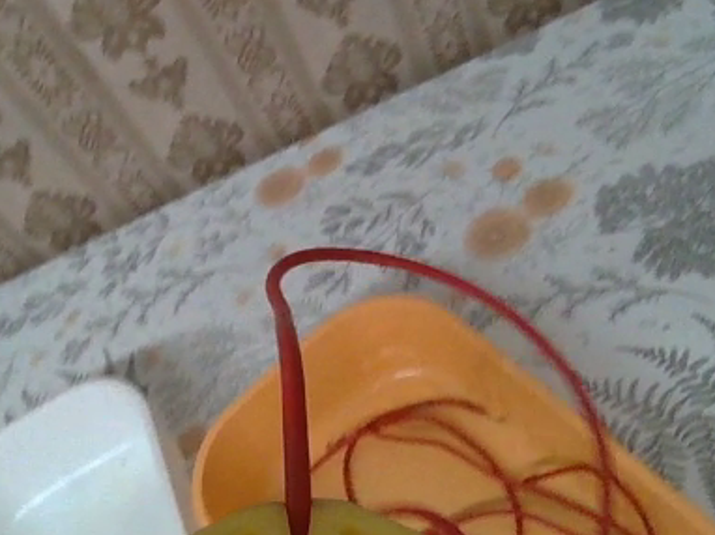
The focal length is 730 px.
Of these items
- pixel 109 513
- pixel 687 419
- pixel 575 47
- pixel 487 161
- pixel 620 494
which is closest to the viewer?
pixel 620 494

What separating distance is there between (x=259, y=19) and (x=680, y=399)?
37.1 centimetres

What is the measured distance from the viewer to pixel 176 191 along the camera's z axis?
0.62 m

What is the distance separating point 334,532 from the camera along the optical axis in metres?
0.08

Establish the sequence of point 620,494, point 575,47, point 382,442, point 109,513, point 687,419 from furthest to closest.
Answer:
1. point 575,47
2. point 109,513
3. point 382,442
4. point 687,419
5. point 620,494

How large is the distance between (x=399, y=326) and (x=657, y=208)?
0.18 metres

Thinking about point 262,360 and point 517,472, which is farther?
point 262,360

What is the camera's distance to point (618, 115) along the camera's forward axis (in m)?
0.51

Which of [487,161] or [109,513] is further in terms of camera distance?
[487,161]

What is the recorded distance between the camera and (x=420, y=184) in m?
0.53

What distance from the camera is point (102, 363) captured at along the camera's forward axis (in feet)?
1.72

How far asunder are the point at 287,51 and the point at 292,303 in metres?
0.20

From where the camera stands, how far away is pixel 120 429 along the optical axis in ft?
1.49

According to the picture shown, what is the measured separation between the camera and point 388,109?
58.5cm

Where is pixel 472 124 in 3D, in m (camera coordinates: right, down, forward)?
(0.083, -0.105, 0.545)

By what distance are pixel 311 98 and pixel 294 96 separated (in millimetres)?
14

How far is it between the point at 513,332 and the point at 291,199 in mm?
210

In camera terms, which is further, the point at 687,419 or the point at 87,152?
the point at 87,152

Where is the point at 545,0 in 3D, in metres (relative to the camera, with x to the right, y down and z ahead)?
(0.147, -0.210, 0.588)

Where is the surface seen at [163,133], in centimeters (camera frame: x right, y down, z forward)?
(-15.6, -10.7, 57.5)

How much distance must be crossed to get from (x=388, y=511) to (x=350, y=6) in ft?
1.18

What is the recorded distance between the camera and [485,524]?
1.222ft

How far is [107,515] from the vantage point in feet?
1.45
